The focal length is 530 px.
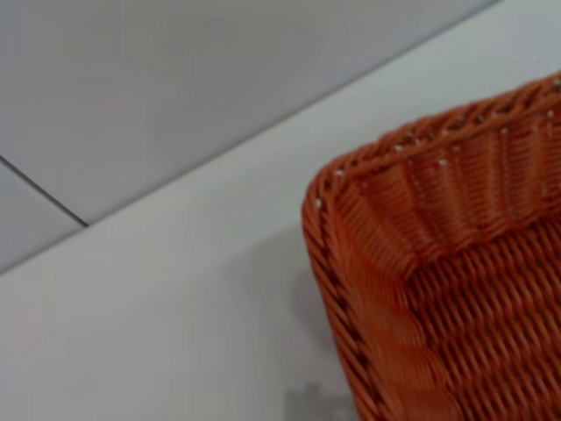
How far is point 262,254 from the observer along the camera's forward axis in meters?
0.373

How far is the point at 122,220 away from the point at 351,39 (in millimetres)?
220

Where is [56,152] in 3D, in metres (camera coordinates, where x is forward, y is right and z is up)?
(0.351, -0.142, 0.040)

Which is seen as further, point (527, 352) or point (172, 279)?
point (172, 279)

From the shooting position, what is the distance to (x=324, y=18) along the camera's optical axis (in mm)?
365

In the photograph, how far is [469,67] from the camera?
1.320 ft

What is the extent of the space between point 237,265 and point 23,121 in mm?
163

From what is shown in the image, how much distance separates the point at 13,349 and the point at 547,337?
0.357 meters

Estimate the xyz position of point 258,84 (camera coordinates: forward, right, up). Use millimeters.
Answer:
(386, -12, 93)

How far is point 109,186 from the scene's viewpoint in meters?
0.400

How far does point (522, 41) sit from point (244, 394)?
0.322 m

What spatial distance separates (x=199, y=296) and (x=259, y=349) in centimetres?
6.0

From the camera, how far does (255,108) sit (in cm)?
40.2

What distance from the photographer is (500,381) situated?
11.76 inches

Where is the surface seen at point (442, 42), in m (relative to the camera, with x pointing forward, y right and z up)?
(0.420, 0.131, 0.133)

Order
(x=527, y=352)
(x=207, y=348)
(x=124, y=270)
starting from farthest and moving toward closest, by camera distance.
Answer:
1. (x=124, y=270)
2. (x=207, y=348)
3. (x=527, y=352)

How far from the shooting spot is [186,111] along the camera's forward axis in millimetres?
376

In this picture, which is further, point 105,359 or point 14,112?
point 105,359

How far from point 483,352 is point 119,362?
232mm

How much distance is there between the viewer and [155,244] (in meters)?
0.402

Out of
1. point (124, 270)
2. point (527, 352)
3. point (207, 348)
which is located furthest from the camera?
point (124, 270)

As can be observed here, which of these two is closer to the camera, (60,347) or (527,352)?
(527,352)

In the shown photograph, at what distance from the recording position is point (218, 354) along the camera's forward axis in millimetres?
347
